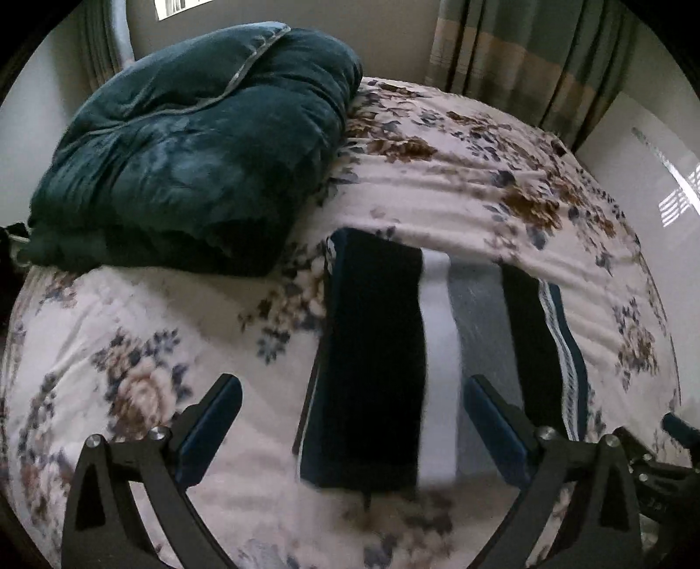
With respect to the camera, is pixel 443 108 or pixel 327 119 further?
pixel 443 108

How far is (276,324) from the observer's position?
30.4cm

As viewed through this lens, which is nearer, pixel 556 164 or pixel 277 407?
pixel 277 407

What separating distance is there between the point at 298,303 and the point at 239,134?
22.6cm

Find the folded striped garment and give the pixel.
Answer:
(376,350)

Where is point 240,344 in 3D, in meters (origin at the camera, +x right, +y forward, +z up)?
(-0.124, 0.290, -0.055)

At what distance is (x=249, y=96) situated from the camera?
0.306m

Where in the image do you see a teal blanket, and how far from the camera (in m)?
(192,148), 0.244 m

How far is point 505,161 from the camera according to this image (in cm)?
51.2

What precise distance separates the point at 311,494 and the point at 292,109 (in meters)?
0.493

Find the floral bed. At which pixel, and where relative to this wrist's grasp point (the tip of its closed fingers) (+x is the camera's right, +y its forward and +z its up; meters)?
(460, 184), offset (0.215, 0.309, 0.247)

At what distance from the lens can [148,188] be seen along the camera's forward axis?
233 millimetres

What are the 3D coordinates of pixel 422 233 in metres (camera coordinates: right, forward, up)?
(0.110, 0.368, 0.092)

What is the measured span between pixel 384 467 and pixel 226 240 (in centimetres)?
24.6

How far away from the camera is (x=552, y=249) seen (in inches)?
15.40

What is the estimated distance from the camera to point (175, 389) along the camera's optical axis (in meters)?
0.251

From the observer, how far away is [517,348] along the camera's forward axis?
0.216m

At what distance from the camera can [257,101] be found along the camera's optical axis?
0.994 feet

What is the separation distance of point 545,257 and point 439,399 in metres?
0.380

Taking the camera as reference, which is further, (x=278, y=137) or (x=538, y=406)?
(x=278, y=137)
